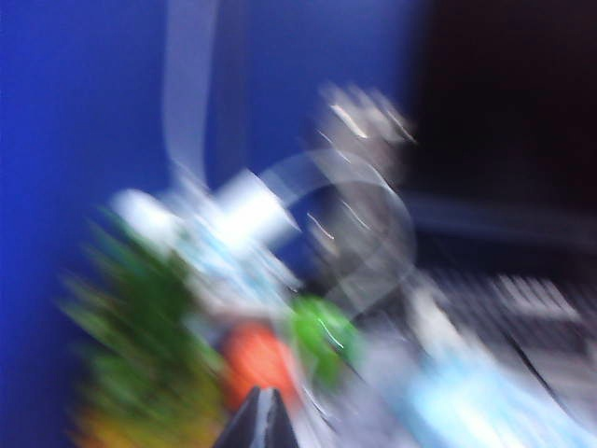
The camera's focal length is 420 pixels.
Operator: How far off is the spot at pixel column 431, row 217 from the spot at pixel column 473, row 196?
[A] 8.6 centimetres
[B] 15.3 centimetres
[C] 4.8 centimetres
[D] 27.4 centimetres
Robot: [C]
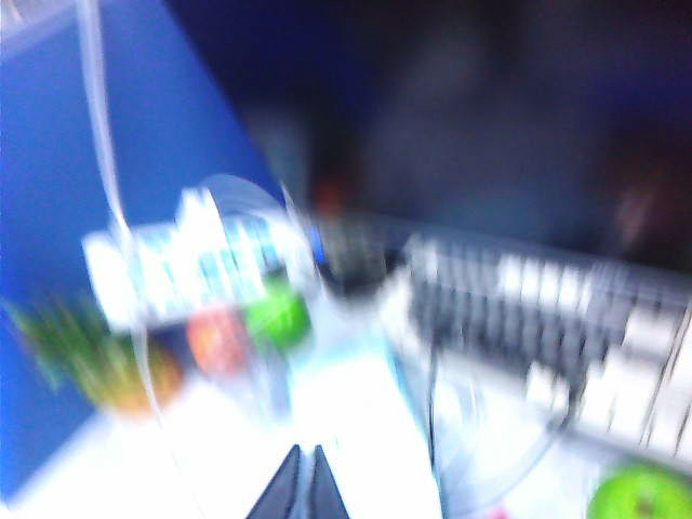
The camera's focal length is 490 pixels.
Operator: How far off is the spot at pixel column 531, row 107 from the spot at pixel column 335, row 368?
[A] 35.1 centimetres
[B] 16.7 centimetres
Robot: [A]
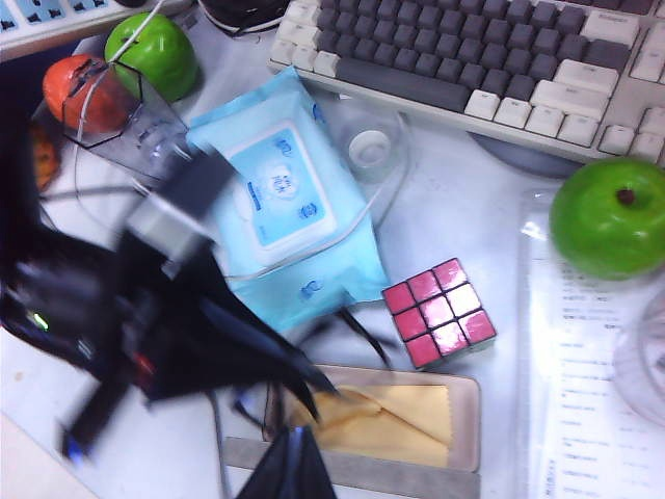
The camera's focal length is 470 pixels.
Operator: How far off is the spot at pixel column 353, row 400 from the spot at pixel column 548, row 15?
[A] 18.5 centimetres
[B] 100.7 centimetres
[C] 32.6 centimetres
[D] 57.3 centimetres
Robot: [C]
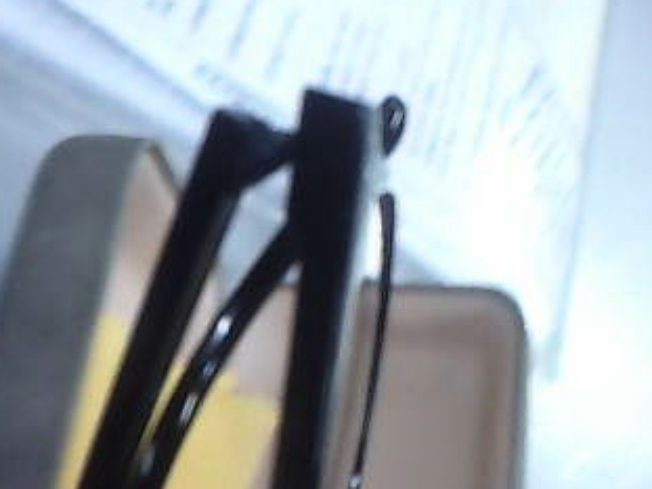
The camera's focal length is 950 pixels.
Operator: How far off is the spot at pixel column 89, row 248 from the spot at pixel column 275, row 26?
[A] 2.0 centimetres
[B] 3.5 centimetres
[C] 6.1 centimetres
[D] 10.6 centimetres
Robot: [D]
